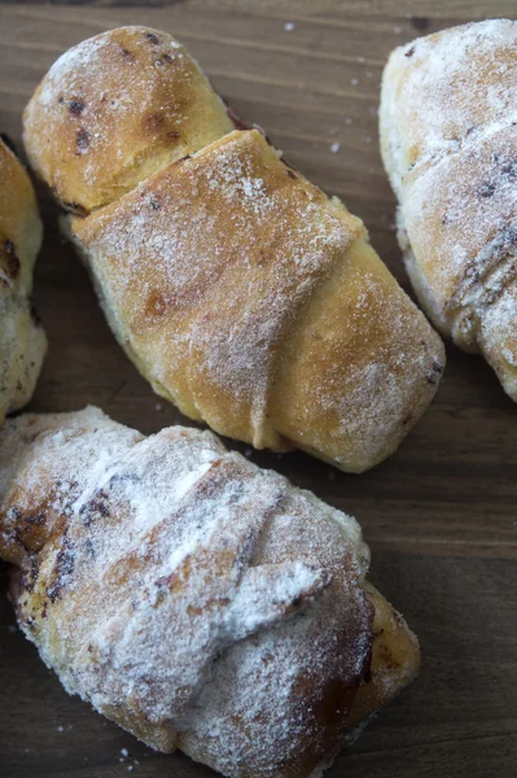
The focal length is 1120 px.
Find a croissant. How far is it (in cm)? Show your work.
Position in the image: (227, 257)
Endpoints: (56, 62), (394, 447)
Apparent span = sqrt((394 - 56)**2 + (447 - 62)**2) = 512 px
Physical span ~ 10.5 cm
Distance = focal length * physical span / apparent span = 1120 * 10.5 / 512 = 23.0 cm
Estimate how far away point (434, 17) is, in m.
0.273
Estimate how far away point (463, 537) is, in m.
0.252
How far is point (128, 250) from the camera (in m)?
0.231
